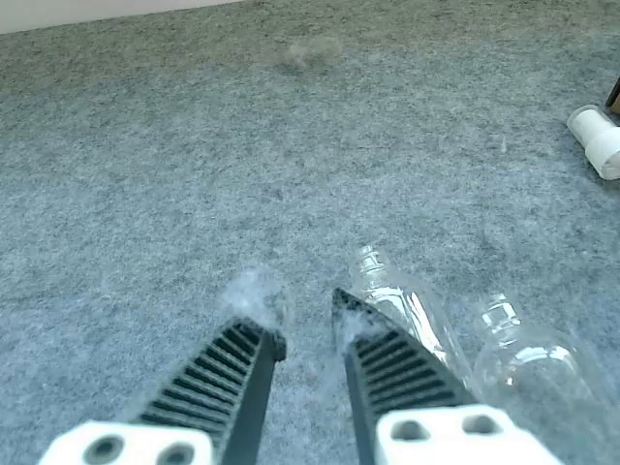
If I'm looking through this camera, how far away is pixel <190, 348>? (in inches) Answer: roughly 7.9in
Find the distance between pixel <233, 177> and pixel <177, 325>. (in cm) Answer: roughly 9.7cm
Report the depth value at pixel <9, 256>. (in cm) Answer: roughly 24.8cm
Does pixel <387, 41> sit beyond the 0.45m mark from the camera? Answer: nope
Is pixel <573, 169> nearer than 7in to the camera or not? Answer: nope
